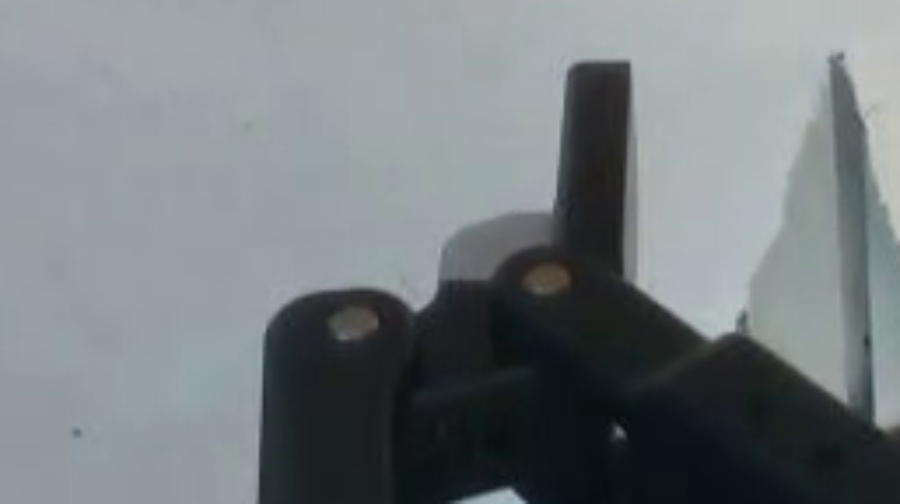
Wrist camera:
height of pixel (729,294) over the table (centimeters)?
0.0
